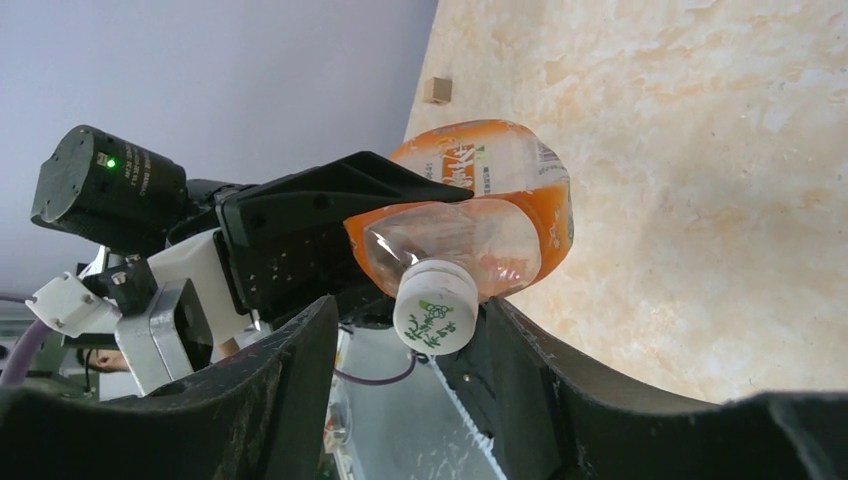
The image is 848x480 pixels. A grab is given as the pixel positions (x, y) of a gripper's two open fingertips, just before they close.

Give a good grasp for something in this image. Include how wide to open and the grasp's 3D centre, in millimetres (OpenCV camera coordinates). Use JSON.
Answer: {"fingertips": [[439, 111], [442, 75]], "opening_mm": 54, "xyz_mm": [25, -220, 636]}

